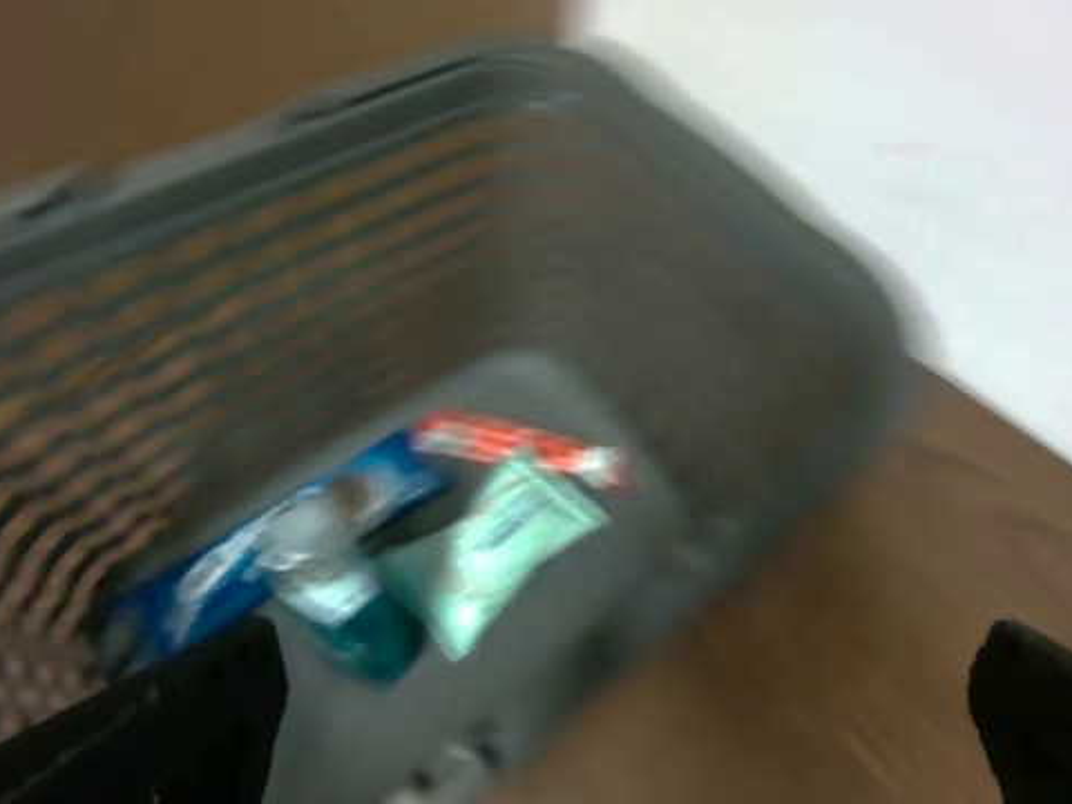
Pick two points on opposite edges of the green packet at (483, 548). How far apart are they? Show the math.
Real size ~ 12.8 cm
Opposite edges: (416, 613), (560, 476)
Apparent size = sqrt((560 - 416)**2 + (613 - 476)**2) = 199 px
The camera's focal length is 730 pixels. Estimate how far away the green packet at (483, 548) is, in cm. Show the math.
Depth = focal length * real size / apparent size = 730 * 12.8 / 199 = 47.0 cm
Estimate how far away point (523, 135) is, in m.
0.42
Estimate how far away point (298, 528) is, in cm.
41.5
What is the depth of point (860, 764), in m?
0.48
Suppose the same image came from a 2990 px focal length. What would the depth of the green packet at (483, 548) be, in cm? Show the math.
Depth = focal length * real size / apparent size = 2990 * 12.8 / 199 = 192.3 cm
